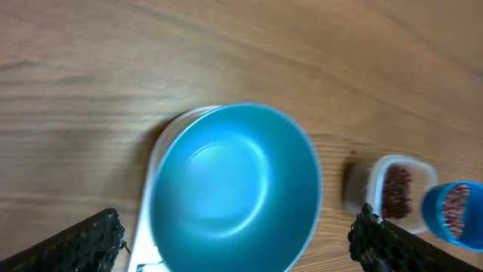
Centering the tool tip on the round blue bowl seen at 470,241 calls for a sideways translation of 29.6 cm right.
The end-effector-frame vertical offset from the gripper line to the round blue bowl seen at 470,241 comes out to 18.8 cm down.
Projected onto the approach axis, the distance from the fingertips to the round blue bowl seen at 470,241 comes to 15.3 cm.
